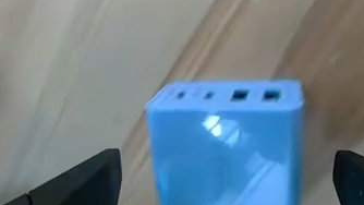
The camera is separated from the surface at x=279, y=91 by 108 mm.
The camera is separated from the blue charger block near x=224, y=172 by 104 mm.
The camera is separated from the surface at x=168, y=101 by 109 mm.
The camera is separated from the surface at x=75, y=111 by 142 mm.
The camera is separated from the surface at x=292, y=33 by 113 mm.
